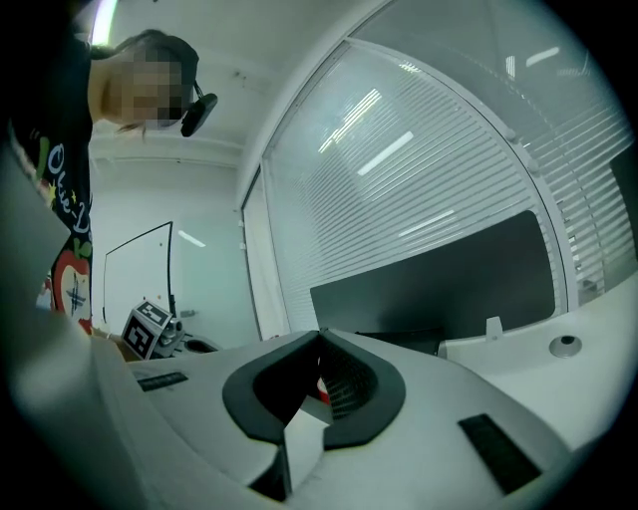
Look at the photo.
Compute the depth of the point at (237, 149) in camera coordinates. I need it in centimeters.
About 202.4 cm.
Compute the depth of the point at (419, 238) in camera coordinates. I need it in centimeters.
About 37.8 cm.
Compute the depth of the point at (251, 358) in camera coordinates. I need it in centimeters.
About 6.2 cm.
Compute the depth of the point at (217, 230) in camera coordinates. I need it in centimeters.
About 171.2 cm.
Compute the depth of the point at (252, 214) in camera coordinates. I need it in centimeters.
About 163.5 cm.
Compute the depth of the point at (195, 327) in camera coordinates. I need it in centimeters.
About 127.3 cm.
